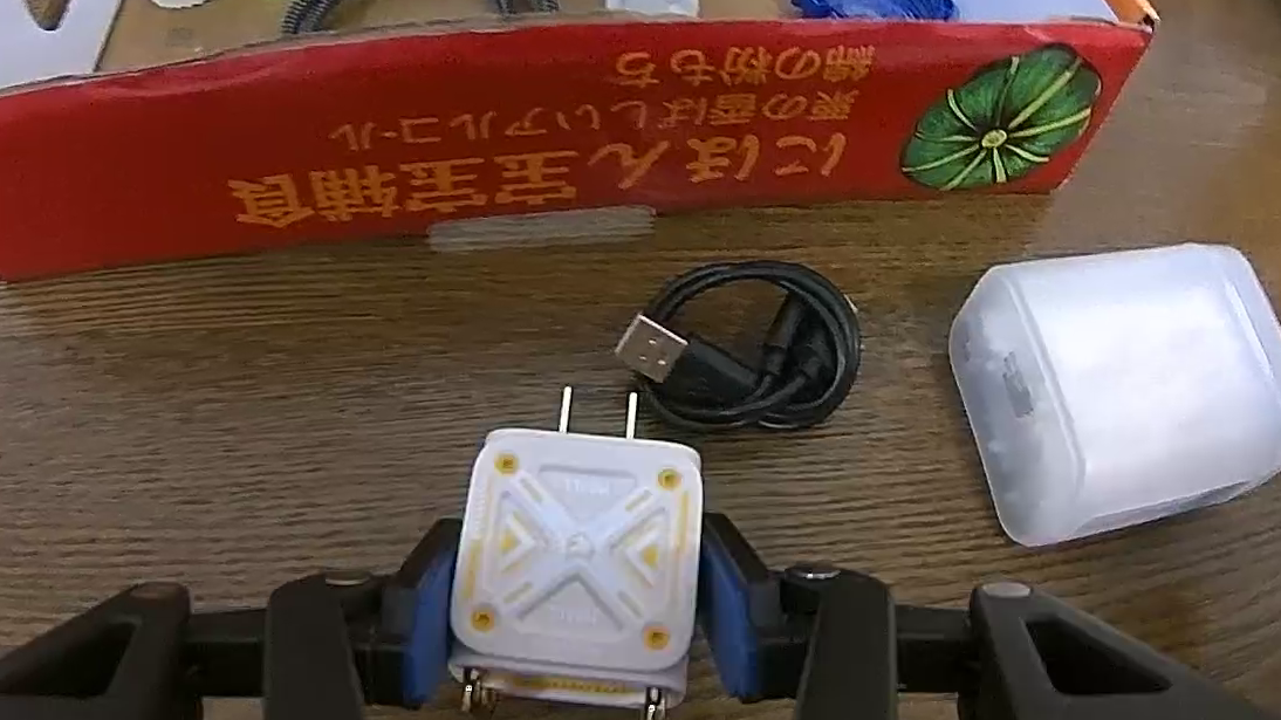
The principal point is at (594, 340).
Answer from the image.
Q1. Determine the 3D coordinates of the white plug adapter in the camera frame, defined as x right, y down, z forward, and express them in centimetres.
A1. (-0.1, 3.7, 13.1)

